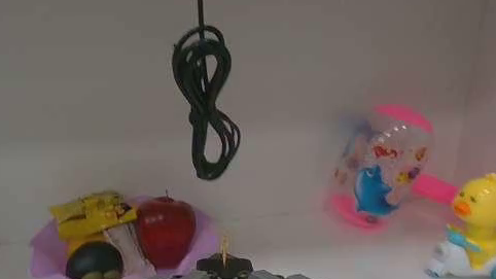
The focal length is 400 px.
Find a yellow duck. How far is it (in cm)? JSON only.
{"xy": [473, 228], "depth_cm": 43.8}
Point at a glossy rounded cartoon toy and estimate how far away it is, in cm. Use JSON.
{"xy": [384, 171], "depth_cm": 52.6}
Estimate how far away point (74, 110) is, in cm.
52.7
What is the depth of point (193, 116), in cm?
30.5
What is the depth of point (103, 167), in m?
0.560
